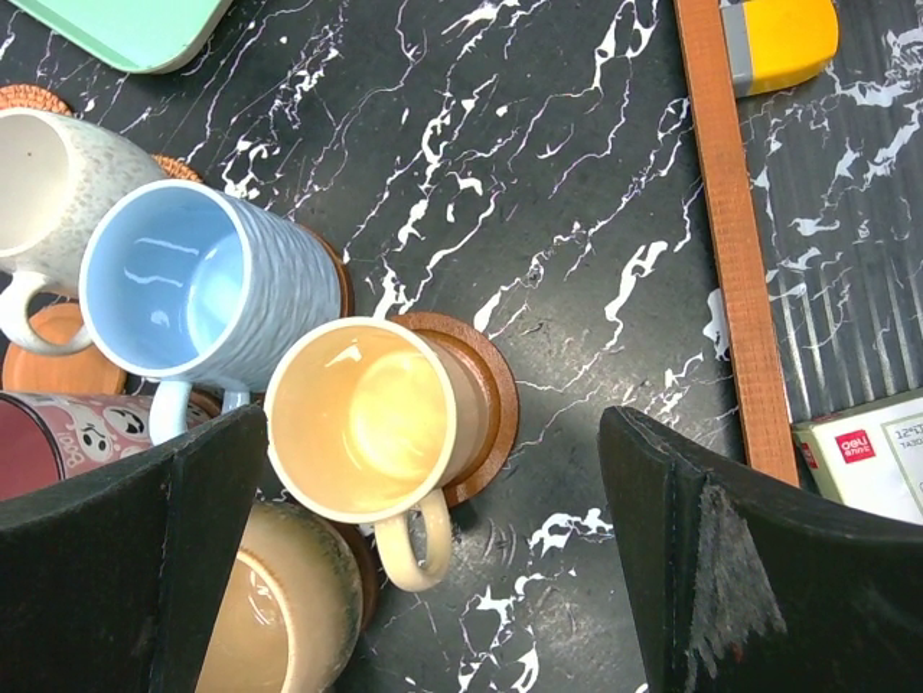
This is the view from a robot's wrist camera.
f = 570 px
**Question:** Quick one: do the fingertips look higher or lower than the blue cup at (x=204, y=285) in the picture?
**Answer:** Lower.

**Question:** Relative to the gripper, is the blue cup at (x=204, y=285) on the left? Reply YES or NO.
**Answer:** YES.

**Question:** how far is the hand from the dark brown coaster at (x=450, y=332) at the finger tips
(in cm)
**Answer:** 16.6 centimetres.

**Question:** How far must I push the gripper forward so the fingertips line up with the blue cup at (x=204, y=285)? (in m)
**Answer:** 0.166 metres.

